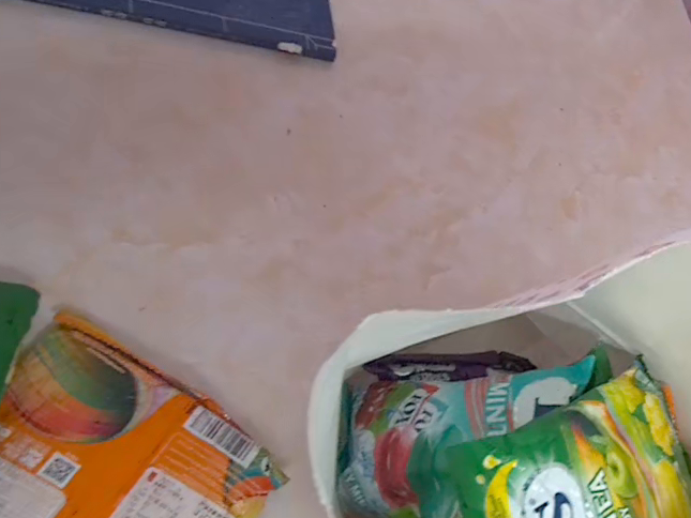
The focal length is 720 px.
From the look of it, the point at 298,308 is 46.7 cm from the camera.
Looking at the point at 238,10 and the point at 204,278, what sits nearer the lens is the point at 204,278.
Comparing the point at 125,392 and the point at 163,157, the smaller distance from the camera belongs to the point at 125,392.
Between the point at 93,405 and the point at 345,64, the nearer to the camera turns out to be the point at 93,405.
